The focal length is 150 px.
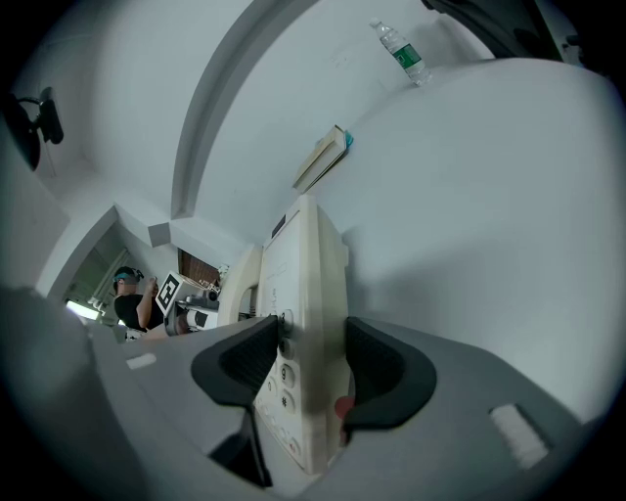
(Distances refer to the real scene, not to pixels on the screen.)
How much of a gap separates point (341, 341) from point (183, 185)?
139.9 centimetres

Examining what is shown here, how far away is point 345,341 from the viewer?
89 mm

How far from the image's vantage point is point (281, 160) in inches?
30.15

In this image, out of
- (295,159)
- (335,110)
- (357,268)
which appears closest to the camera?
(357,268)

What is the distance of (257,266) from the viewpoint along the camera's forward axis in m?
0.143

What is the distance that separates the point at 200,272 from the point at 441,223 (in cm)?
269.0

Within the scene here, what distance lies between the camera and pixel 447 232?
9.5 centimetres

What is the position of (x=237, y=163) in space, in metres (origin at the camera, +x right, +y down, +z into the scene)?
(-0.474, -0.517, 0.788)

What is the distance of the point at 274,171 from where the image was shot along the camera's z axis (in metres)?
0.818

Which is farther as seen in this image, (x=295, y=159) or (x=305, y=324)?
(x=295, y=159)

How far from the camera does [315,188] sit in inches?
16.86

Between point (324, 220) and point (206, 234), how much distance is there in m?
1.462

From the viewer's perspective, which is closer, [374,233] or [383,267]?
[383,267]

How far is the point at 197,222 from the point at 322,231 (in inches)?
60.13

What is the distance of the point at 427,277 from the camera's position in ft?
0.309

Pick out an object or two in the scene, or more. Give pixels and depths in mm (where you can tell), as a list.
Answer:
- bottle (403, 55)
- keypad (285, 377): 78 mm

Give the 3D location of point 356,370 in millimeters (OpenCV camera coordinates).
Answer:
(26, 75, 73)

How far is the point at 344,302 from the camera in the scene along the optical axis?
0.099 m
